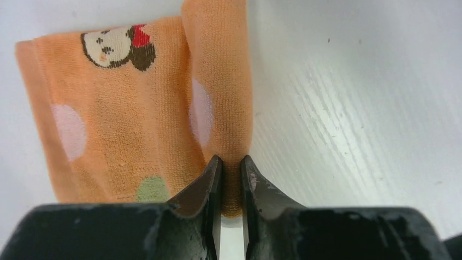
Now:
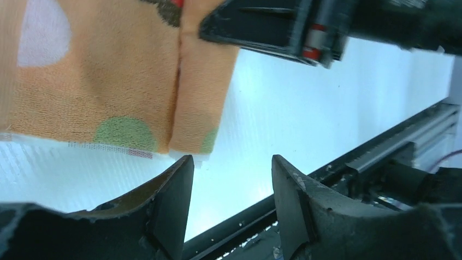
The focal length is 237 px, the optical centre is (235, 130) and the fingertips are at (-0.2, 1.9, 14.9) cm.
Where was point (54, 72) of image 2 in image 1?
[88, 157]
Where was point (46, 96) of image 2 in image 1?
[93, 176]
